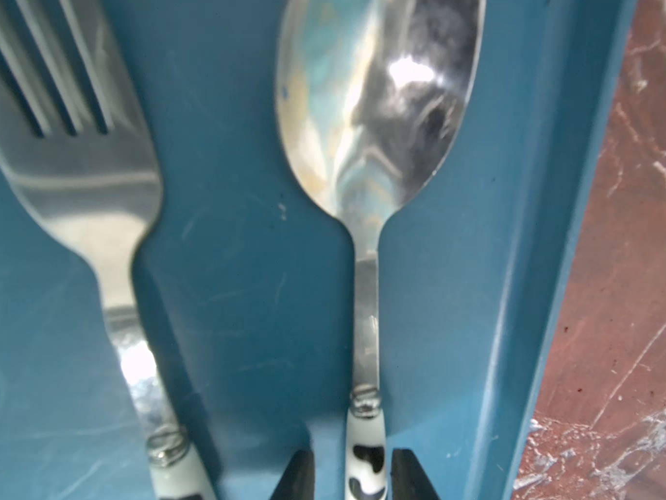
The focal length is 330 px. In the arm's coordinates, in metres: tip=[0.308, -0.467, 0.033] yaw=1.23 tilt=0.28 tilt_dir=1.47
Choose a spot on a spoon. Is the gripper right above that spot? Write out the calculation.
Spoon: pixel (375, 103)
Spot straight below the gripper: (352, 463)
Gap right in the image ≈ 0.005 m
Gap up in the image ≈ 0.088 m
Image right, in the arm's axes = (cos(yaw), sin(yaw)) = (cos(1.23), sin(1.23)) = (0.334, 0.942)
Image up, in the arm's axes = (-sin(yaw), cos(yaw)) = (-0.942, 0.334)
Move = gap right × image right + gap up × image up = 0.005 × (0.334, 0.942) + 0.088 × (-0.942, 0.334) = (-0.081, 0.034) m
Goal = tip + move = (0.308, -0.467) + (-0.081, 0.034) = (0.227, -0.433) m
Distance to move = √((-0.081)² + 0.034²) = 0.088 m
Lined up (within 0.02 m)? 0.088 ≥ 0.02, so no
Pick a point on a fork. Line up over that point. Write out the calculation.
Fork: pixel (83, 153)
Spot straight below the gripper: (352, 463)
Gap right in the image ≈ -0.048 m
Gap up in the image ≈ 0.081 m
Image right, in the arm's axes = (cos(yaw), sin(yaw)) = (cos(1.23), sin(1.23)) = (0.334, 0.942)
Image up, in the arm's axes = (-sin(yaw), cos(yaw)) = (-0.942, 0.334)
Move = gap right × image right + gap up × image up = -0.048 × (0.334, 0.942) + 0.081 × (-0.942, 0.334) = (-0.092, -0.018) m
Goal = tip + move = (0.308, -0.467) + (-0.092, -0.018) = (0.216, -0.485) m
Distance to move = √((-0.092)² + (-0.018)²) = 0.094 m
Already lined up (within 0.02 m)? 0.094 ≥ 0.02, so no
